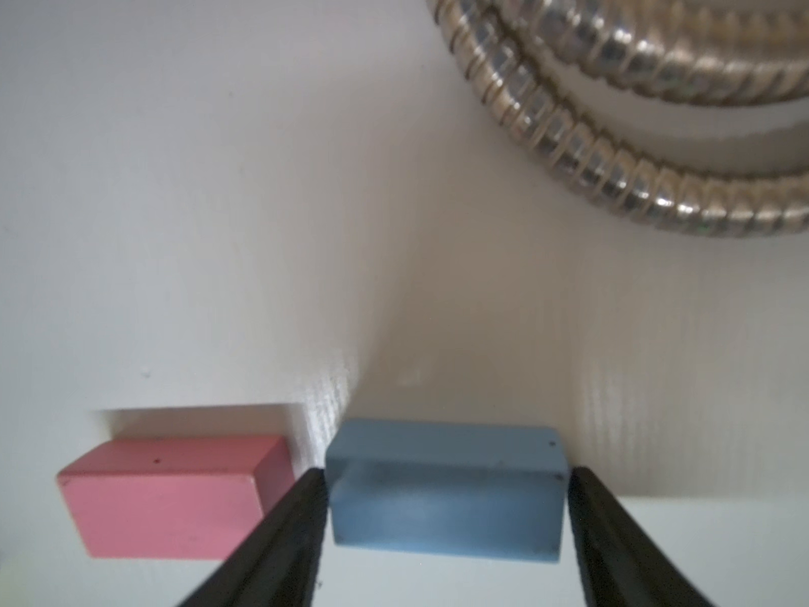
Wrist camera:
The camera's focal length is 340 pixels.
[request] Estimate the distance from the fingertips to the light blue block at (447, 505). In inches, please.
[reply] 0.4 inches
